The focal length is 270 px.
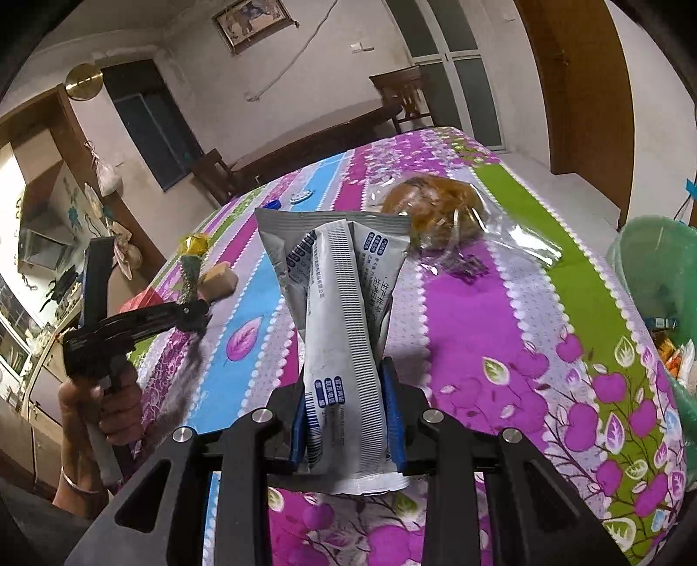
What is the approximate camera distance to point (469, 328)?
156mm

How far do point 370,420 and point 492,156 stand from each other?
407 millimetres

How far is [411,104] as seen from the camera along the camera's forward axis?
1.74 m

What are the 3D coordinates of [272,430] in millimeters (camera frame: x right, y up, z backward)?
(-23, -39, -70)

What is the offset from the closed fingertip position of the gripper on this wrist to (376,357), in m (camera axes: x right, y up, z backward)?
(0.010, 0.012, 0.022)

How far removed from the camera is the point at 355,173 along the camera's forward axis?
44.9cm

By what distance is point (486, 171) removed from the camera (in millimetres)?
291

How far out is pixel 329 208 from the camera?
37.0 centimetres

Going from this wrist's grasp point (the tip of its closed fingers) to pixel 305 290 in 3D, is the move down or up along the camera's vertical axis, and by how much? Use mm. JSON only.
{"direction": "up", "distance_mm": 40}

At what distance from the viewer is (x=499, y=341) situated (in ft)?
0.46

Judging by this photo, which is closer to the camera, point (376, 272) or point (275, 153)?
point (376, 272)

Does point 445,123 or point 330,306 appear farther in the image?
point 445,123

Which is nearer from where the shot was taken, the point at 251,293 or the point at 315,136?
the point at 251,293

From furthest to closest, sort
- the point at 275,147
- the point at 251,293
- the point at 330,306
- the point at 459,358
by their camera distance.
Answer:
the point at 275,147 > the point at 251,293 > the point at 459,358 > the point at 330,306

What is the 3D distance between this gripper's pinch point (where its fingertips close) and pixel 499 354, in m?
0.09

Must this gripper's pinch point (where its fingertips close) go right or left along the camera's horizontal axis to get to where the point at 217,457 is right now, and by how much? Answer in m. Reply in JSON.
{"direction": "left", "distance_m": 0.039}

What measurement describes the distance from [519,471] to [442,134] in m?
0.62

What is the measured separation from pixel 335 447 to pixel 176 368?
252 millimetres

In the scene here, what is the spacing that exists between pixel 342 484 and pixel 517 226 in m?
0.23

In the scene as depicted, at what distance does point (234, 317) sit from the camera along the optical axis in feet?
0.88

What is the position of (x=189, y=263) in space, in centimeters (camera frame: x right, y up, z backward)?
(-18.8, 4.1, -27.6)

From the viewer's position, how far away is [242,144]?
211.2 cm

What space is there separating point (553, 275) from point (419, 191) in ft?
0.43

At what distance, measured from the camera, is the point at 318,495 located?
0.12m

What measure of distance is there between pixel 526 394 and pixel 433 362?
0.06 metres

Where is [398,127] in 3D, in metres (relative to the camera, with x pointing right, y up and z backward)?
(0.417, 1.416, -1.868)

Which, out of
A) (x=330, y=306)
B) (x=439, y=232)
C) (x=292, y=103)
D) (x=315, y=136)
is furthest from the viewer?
(x=292, y=103)
